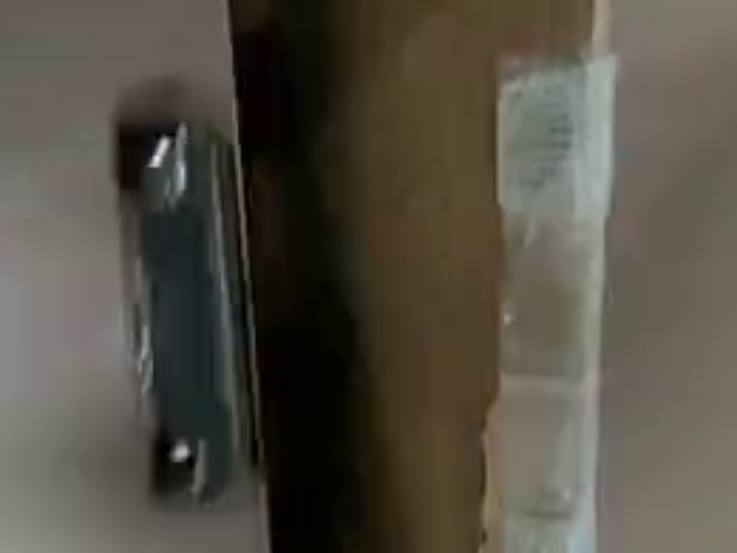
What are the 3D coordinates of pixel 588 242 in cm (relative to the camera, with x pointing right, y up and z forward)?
(3.4, 0.5, 17.6)

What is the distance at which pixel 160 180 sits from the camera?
0.823 feet

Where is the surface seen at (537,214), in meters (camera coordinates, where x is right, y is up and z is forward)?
(0.026, 0.010, 0.177)

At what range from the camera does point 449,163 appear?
207 mm

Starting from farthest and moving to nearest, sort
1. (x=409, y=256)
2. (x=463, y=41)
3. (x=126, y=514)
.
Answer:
(x=126, y=514), (x=409, y=256), (x=463, y=41)

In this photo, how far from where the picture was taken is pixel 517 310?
0.605 ft

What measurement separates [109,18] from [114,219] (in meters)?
0.05

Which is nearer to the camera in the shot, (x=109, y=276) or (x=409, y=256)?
(x=409, y=256)

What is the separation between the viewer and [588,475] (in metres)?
0.19

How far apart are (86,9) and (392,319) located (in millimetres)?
97

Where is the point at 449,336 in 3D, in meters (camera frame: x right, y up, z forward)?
(0.015, -0.012, 0.216)

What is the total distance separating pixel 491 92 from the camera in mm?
185

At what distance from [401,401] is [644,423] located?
21.4cm

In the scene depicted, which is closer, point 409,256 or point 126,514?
point 409,256

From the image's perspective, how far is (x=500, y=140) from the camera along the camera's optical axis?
0.598 feet

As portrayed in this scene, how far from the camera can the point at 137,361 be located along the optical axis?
10.43 inches

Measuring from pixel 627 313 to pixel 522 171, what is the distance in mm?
255

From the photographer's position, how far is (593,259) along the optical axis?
17.8 cm

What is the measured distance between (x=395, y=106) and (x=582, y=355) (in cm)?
7.8

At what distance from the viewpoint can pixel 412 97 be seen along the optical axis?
225 mm

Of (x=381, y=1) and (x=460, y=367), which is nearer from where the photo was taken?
(x=460, y=367)

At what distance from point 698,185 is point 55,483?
0.837 ft

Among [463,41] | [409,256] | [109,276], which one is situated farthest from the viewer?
[109,276]
